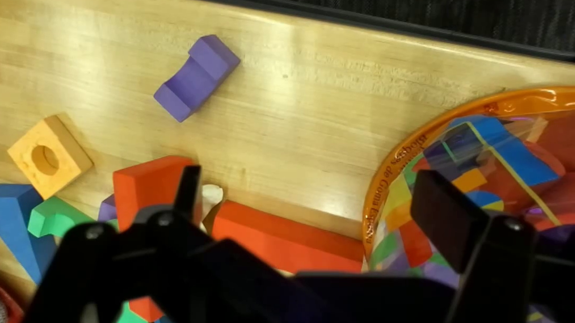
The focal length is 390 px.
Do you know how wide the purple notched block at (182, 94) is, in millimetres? Just about 37 mm.
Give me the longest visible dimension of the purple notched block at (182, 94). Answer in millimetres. Best guess, 81 mm.
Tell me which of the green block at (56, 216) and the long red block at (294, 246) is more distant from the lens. Looks like the green block.
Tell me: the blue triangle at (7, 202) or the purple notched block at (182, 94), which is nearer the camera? The purple notched block is nearer the lens.
